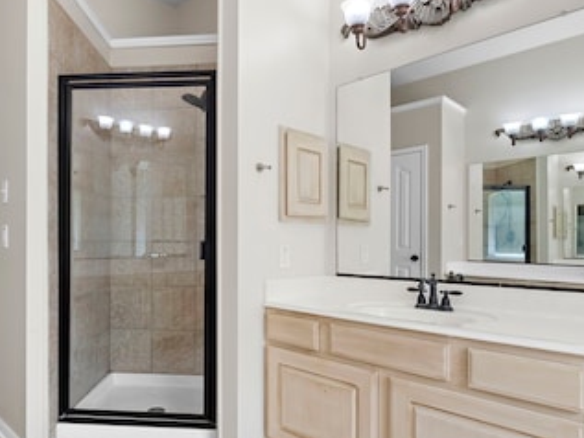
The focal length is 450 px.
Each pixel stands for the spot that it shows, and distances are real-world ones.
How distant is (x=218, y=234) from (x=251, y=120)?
0.57 m

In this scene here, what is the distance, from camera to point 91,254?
8.97ft

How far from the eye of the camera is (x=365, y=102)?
8.16 ft

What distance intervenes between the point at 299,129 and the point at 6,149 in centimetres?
161

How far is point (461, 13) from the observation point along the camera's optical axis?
220 cm

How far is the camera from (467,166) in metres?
2.21

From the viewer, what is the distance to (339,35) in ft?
8.49

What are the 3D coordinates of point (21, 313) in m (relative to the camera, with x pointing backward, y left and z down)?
(-2.09, 1.41, 0.49)

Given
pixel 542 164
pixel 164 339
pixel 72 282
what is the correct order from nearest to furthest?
pixel 542 164 → pixel 72 282 → pixel 164 339

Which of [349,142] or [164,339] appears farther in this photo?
[164,339]

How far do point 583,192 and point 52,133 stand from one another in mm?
2417

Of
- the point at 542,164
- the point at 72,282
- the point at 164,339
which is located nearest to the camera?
the point at 542,164

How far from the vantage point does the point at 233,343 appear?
208 centimetres

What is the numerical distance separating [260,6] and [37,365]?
6.88 feet

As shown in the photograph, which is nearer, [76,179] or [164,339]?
[76,179]

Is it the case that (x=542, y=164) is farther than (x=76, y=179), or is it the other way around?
(x=76, y=179)

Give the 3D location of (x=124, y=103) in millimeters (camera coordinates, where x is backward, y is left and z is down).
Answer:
(-2780, 1101, -739)

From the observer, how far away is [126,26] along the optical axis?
3509mm

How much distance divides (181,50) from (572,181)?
2.49 m

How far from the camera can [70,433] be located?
2.15 m

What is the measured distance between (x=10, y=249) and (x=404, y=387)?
6.77 feet

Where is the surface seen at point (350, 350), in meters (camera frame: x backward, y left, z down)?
(-1.87, -0.22, 0.54)

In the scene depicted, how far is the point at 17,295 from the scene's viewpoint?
84.1 inches
